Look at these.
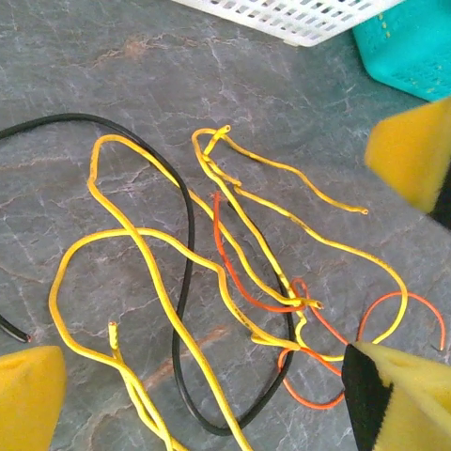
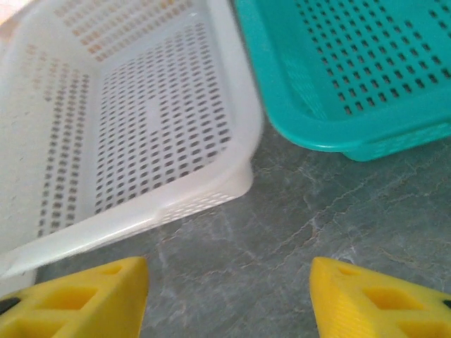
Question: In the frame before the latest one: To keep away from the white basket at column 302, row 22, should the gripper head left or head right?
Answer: Left

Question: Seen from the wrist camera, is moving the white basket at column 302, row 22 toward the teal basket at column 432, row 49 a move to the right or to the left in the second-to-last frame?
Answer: Right

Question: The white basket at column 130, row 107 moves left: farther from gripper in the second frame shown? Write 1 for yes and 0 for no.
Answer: 1

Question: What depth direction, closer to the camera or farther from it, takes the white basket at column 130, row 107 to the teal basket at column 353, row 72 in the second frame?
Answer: Closer

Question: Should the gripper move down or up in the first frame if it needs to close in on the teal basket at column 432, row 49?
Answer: Up

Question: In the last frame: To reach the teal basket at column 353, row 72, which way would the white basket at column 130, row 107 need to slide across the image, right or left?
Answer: Right

